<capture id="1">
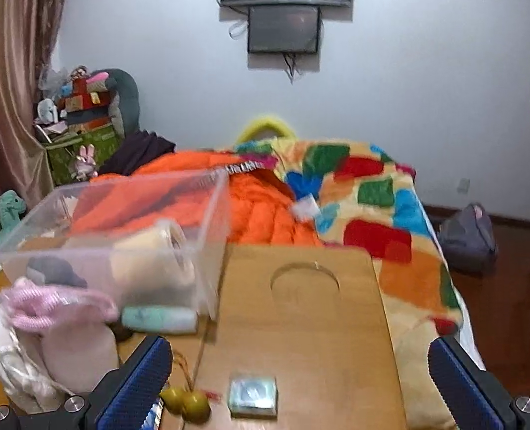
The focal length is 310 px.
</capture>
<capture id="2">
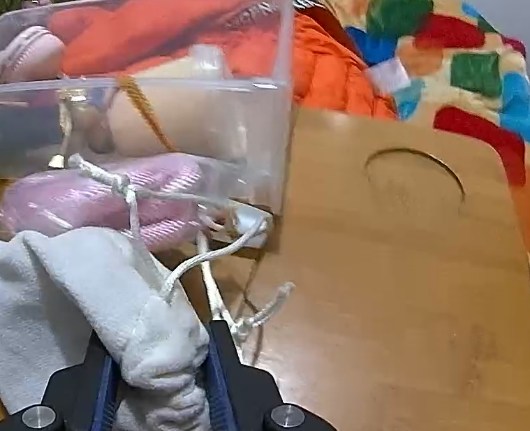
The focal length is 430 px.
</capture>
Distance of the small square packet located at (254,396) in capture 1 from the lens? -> 18.7 cm
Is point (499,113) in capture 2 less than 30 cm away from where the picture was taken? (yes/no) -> no
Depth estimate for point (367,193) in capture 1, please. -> 76.3 cm
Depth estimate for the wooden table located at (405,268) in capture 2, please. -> 21.7 cm
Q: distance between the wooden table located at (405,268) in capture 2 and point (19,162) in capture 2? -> 23.3 cm
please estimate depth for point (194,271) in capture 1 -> 23.7 cm
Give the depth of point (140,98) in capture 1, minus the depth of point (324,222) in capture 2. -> 162.3 cm
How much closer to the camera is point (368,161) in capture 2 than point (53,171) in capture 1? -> 139.5 cm
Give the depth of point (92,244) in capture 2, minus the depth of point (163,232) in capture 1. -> -15.1 cm
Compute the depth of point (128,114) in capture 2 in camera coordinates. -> 20.0 cm
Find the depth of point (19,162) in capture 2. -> 23.4 cm
